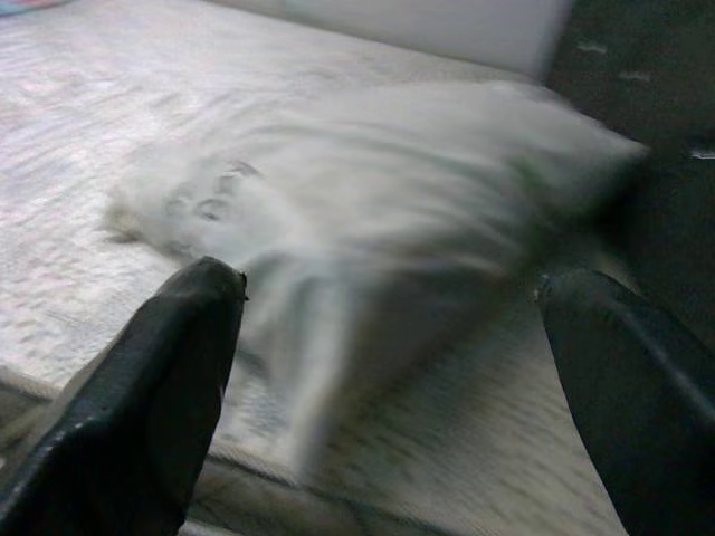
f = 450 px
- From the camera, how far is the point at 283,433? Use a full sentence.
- The scene depth at the point at 283,433 is 13.7 in.
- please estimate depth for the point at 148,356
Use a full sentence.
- Looking through the camera, the point at 148,356 is about 2.5 in away.
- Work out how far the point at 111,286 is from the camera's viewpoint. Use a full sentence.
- The point at 111,286 has a depth from the camera of 17.0 in.
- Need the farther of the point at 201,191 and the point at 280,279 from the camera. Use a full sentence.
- Given the point at 201,191 and the point at 280,279, the farther one from the lens is the point at 201,191.
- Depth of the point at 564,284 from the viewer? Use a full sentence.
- The distance between the lens and the point at 564,284 is 3.7 in.
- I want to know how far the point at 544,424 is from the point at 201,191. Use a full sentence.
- Taking depth into account, the point at 544,424 and the point at 201,191 are 13.8 in apart.
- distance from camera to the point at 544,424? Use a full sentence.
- The distance between the camera and the point at 544,424 comes out to 15.3 in.
